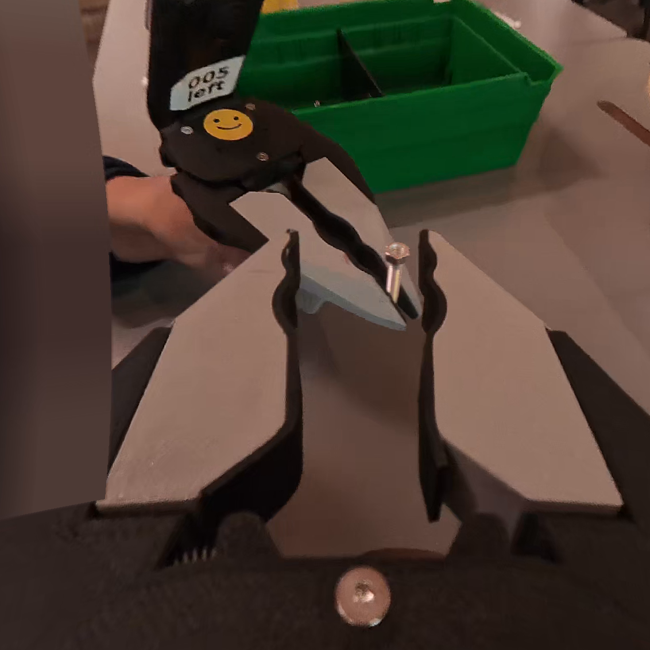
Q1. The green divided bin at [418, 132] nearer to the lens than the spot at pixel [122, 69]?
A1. yep

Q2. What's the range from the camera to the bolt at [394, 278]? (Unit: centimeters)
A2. 20.5 cm

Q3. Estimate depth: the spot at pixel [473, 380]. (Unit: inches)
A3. 3.2 in

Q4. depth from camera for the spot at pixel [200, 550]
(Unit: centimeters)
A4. 7.1 cm

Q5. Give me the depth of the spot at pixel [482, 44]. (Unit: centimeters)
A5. 44.3 cm

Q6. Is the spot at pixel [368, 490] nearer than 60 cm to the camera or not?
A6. yep

